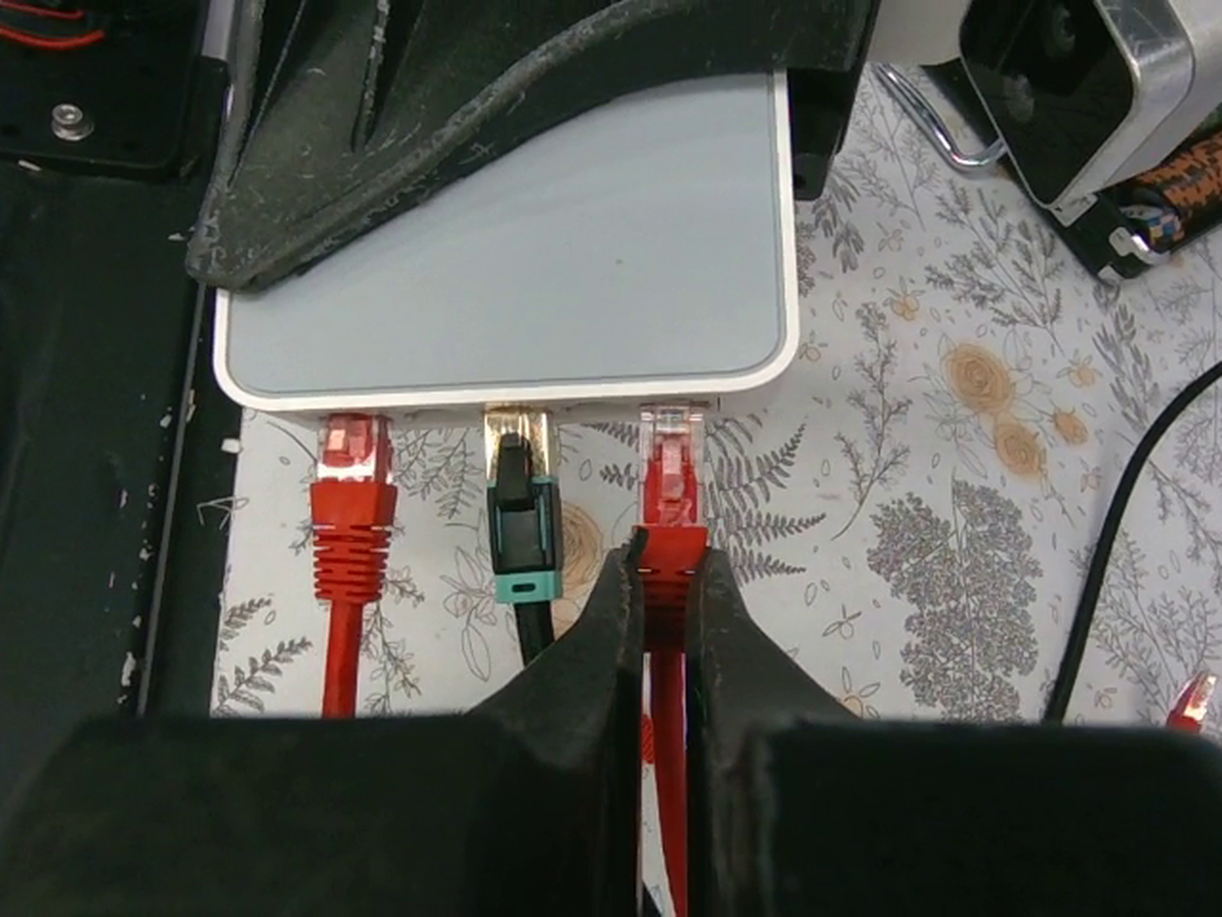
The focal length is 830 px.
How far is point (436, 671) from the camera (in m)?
0.289
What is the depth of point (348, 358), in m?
0.140
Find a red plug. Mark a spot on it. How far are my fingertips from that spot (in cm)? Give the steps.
Where the fingertips would meet: at (665, 569), depth ≈ 14.9 cm
Red plug: at (350, 495), depth ≈ 14.3 cm
Ahead = object depth - fingertip depth = 14.3 - 14.9 = -0.6 cm
Right of the fingertips ≈ -5.5 cm
Down from the fingertips ≈ -1.3 cm
Straight-line distance = √(ahead² + right² + down²) = √((-0.6)² + (-5.5)² + (-1.3)²) = 5.7 cm
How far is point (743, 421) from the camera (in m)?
0.367
